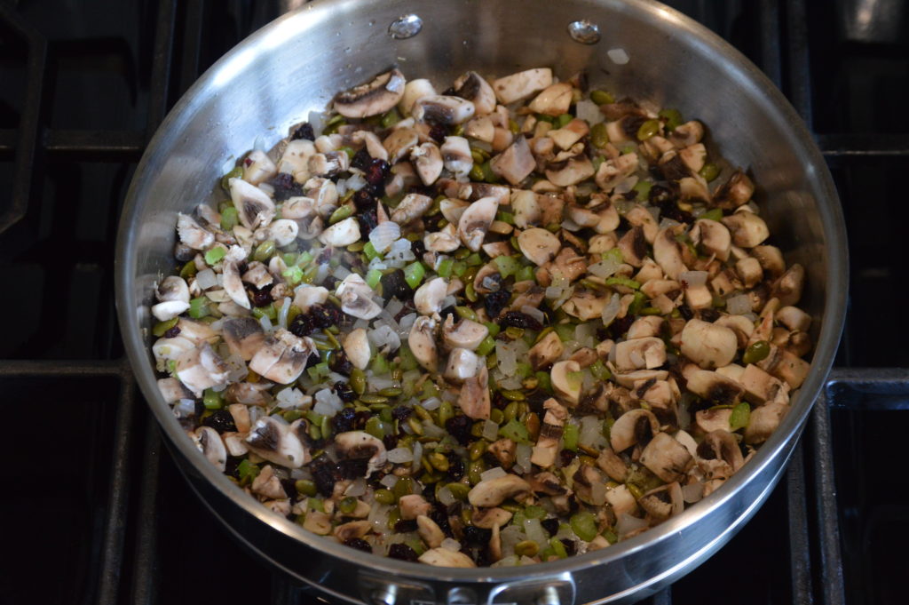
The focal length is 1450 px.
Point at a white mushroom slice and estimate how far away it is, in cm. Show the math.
Pixel: (372, 96)
Edge pixels: (335, 110), (406, 81)
Span in pixels = √((406 - 335)² + (110 - 81)²) = 77 px
True span ≈ 3.2 cm
Depth = focal length × true span / span in pixels = 1450 × 3.2 / 77 = 60.3 cm
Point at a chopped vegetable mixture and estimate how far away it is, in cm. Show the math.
Pixel: (483, 318)
Edge pixels: (155, 332), (805, 314)
Span in pixels = √((805 - 155)² + (332 - 314)²) = 650 px
True span ≈ 25.1 cm
Depth = focal length × true span / span in pixels = 1450 × 25.1 / 650 = 56.0 cm
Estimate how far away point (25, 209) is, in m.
0.56
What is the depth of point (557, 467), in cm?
53.6
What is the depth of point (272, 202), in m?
0.59
